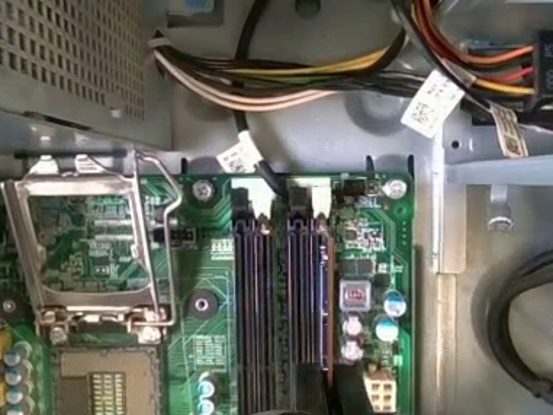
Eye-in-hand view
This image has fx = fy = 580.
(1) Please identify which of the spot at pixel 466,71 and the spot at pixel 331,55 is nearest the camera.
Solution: the spot at pixel 466,71
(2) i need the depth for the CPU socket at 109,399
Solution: 22.1cm
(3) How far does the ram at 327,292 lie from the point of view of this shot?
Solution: 21.4cm
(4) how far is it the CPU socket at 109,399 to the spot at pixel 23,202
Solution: 8.3cm
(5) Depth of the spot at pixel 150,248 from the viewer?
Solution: 20.5cm
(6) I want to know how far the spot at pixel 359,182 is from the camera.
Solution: 21.4cm
